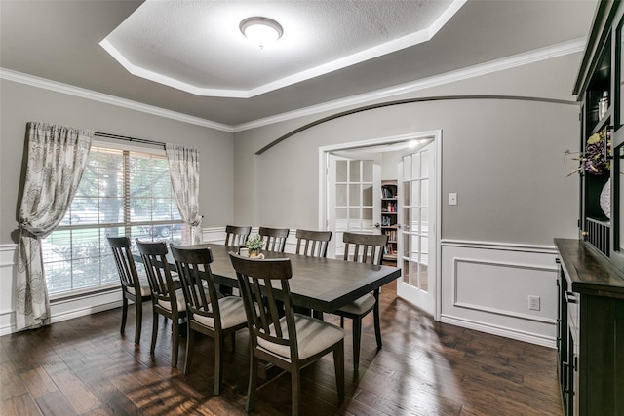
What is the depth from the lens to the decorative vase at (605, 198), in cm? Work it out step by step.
Edge pixels: (608, 179), (608, 218)
Physical span across the view ≈ 20.8 cm
Apparent span = 218 − 179 = 39 px
Focal length ≈ 300 px
Depth = focal length × physical span ÷ apparent span = 300 × 20.8 ÷ 39 = 160.0 cm
